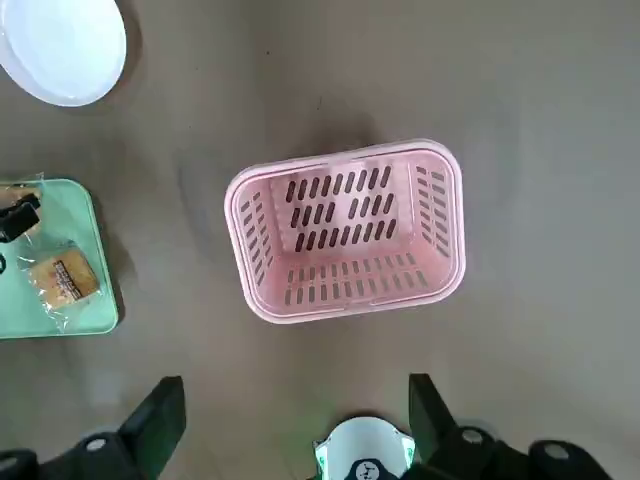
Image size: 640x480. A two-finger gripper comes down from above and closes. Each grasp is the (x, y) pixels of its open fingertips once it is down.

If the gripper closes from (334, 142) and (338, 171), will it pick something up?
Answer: Yes

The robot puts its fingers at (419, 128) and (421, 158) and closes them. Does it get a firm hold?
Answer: No

